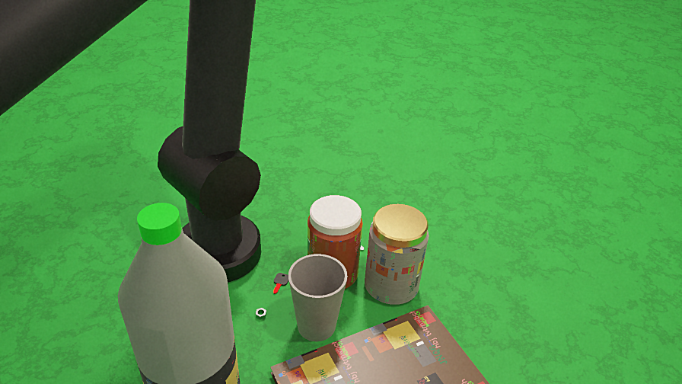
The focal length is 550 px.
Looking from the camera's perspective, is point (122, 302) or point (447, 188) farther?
point (447, 188)

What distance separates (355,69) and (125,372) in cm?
87.1

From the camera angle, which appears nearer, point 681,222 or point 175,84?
point 681,222

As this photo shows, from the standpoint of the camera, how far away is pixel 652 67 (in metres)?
1.39

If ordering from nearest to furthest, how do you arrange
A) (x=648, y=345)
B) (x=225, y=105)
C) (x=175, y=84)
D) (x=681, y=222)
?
(x=225, y=105), (x=648, y=345), (x=681, y=222), (x=175, y=84)

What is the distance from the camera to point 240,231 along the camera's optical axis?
30.57 inches

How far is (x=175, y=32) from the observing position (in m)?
1.43

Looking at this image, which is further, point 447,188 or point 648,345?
point 447,188

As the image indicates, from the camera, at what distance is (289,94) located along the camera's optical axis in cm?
120.3

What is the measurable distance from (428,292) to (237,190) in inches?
11.84

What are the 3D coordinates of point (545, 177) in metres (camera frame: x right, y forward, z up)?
(0.369, 1.001, 0.025)

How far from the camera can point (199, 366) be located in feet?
1.53

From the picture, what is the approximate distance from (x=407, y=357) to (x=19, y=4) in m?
0.54

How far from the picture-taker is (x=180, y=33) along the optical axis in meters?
1.43

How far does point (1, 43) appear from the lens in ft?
1.36

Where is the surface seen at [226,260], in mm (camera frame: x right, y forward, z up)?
(-157, 759, -94)

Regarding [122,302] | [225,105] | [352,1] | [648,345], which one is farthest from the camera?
[352,1]

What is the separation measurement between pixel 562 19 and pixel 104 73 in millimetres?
1262

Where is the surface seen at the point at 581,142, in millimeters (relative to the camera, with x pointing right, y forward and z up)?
(476, 1099, 97)

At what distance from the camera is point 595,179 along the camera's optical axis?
100.4cm

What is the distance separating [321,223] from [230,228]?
135 millimetres

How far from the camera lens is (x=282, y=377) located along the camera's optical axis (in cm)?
64.7

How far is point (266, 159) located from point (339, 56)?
46.8cm
